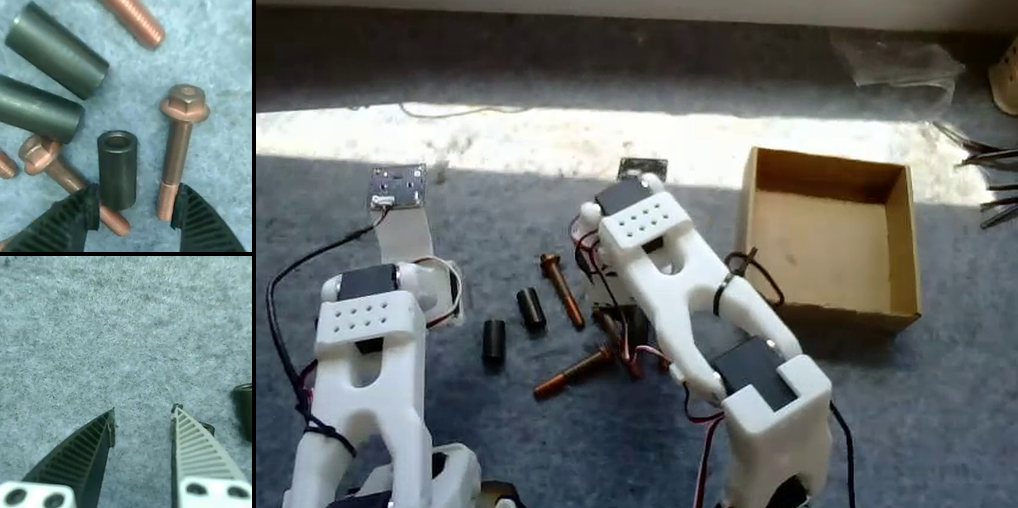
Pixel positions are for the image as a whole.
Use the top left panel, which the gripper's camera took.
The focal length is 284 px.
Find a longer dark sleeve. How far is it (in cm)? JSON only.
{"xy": [57, 50], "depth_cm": 9.7}
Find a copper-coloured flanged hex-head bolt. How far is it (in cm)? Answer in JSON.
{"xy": [179, 149], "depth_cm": 12.6}
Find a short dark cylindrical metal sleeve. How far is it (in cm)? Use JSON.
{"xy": [117, 169], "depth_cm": 12.3}
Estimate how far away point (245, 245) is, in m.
0.18
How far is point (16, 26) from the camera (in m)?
0.09
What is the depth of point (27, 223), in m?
0.16
